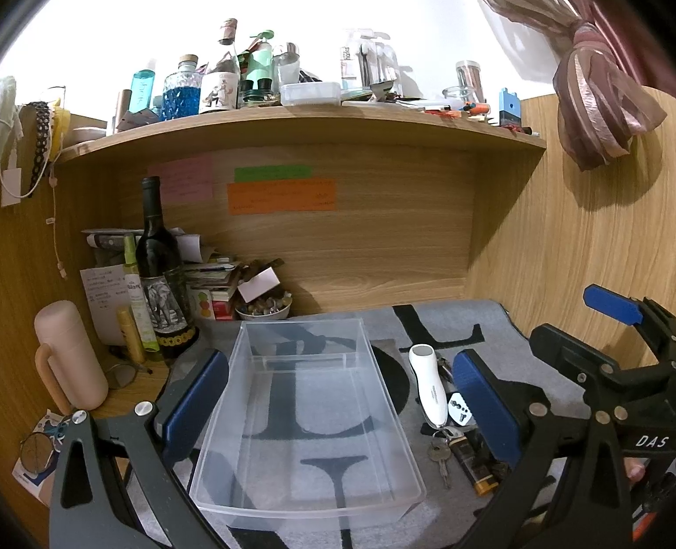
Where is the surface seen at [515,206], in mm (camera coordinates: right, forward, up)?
(337, 421, 130)

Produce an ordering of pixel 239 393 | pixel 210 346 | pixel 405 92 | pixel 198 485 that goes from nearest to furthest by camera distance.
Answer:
1. pixel 198 485
2. pixel 239 393
3. pixel 210 346
4. pixel 405 92

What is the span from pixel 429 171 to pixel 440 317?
30.3cm

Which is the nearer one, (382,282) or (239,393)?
(239,393)

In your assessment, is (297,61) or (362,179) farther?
(362,179)

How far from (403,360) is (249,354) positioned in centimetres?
22.9

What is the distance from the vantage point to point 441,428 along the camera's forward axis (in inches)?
9.97

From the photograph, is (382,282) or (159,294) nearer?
(159,294)

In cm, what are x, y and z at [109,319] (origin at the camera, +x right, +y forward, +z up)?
(-40.0, 34.3, -7.9)

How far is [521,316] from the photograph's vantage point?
42.5 centimetres

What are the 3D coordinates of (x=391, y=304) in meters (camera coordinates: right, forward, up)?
(0.122, 0.606, -0.067)

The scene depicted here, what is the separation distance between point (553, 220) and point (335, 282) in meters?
0.441

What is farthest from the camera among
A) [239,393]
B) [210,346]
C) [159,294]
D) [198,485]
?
[210,346]

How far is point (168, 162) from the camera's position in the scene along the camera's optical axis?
0.429 m

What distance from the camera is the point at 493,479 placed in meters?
0.174

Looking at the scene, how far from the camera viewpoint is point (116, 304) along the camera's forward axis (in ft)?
1.130

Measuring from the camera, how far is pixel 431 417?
260 mm

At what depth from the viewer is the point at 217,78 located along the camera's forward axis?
0.250m

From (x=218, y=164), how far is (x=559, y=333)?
545 mm

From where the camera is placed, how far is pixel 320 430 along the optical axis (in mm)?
267

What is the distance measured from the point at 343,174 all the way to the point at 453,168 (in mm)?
247

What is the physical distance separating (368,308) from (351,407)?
313mm

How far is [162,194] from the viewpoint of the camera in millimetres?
445
